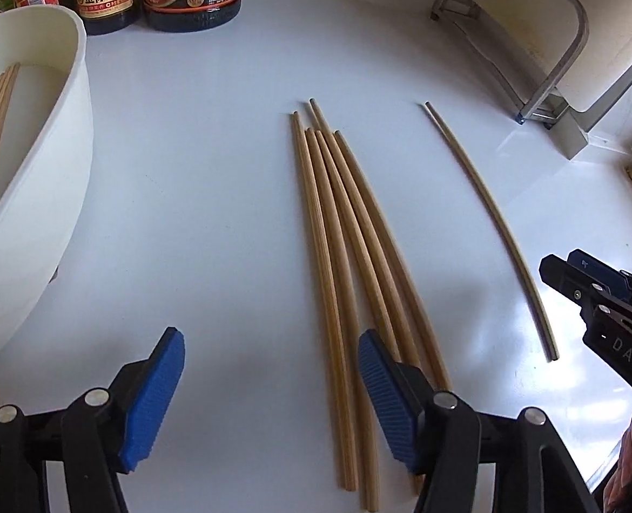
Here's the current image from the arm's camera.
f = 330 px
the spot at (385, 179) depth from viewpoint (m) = 0.217
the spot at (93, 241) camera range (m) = 0.154
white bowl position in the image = (77, 103)
